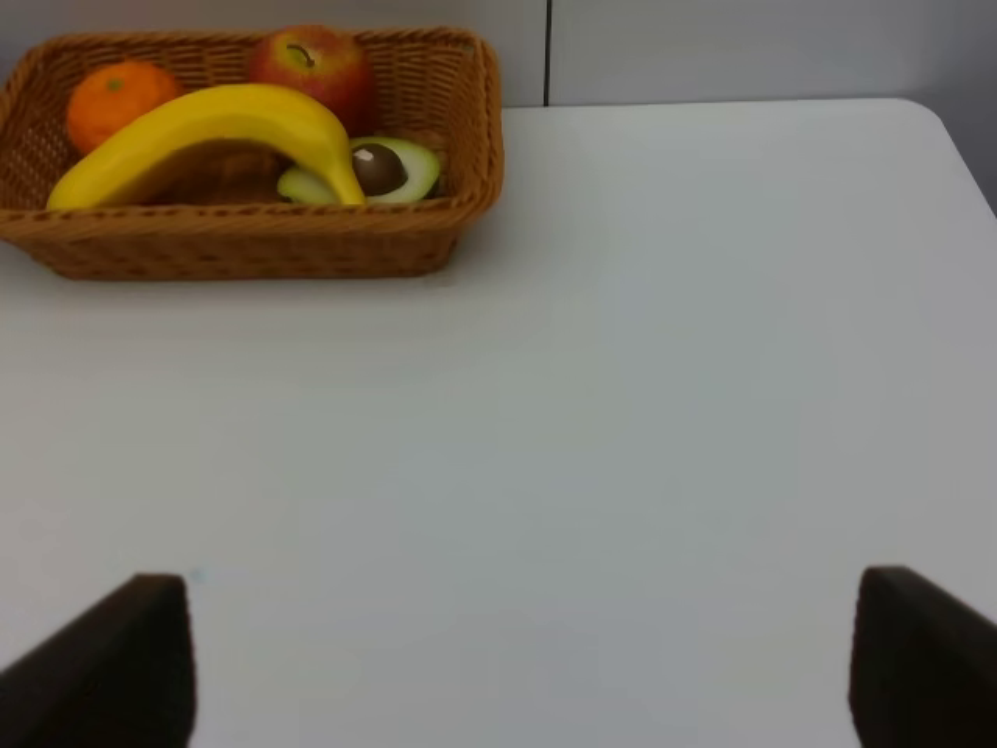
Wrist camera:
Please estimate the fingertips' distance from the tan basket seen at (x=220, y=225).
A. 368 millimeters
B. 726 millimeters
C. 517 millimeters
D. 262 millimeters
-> A
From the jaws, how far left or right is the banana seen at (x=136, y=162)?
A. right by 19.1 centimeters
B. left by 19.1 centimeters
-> B
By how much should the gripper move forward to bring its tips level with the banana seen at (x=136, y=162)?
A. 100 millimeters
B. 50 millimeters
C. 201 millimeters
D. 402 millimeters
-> D
